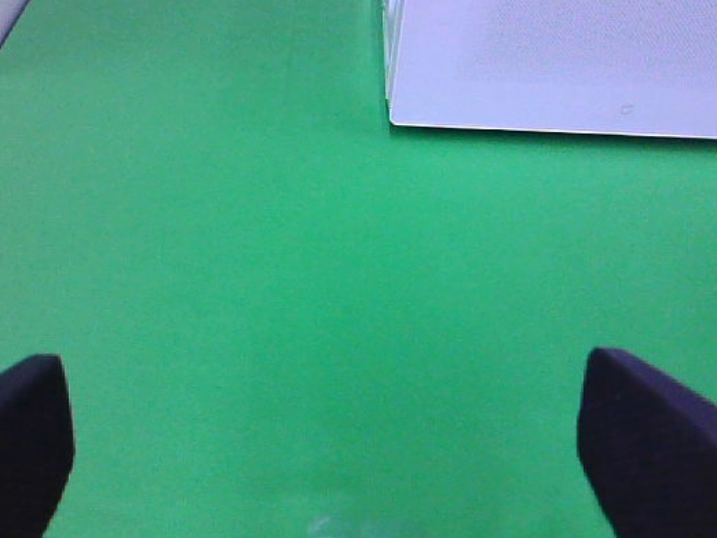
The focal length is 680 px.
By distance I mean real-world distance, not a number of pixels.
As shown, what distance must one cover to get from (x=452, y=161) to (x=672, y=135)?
0.574 feet

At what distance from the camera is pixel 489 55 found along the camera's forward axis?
0.482 metres

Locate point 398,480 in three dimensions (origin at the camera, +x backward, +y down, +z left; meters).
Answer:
(-0.368, 0.111, -0.021)

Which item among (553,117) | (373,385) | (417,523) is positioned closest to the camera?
(417,523)

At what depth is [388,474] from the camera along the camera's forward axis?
0.370 meters

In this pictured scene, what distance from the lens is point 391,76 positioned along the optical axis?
0.527 meters

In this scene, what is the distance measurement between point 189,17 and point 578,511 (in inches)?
20.85

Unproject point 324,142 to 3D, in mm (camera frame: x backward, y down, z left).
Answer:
(-530, -100, 27)

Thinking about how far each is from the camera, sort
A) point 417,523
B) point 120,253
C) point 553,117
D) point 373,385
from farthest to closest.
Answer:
point 553,117 > point 120,253 > point 373,385 > point 417,523

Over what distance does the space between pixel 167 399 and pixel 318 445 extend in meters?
0.091

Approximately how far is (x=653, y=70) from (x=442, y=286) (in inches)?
8.87

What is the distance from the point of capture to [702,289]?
1.500 feet

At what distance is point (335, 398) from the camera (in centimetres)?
39.5

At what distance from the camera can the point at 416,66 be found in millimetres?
484

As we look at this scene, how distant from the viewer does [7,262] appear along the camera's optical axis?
444mm

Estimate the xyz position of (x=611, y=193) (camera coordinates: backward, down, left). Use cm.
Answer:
(-50.9, -5.6, -18.6)

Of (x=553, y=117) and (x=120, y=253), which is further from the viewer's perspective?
(x=553, y=117)

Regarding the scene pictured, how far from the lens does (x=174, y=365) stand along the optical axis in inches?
15.91

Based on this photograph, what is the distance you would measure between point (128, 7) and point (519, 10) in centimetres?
38.8

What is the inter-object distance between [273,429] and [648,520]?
0.296 meters

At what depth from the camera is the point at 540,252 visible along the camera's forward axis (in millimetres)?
471

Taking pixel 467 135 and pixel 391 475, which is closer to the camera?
pixel 391 475

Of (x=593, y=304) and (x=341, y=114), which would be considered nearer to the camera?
(x=593, y=304)
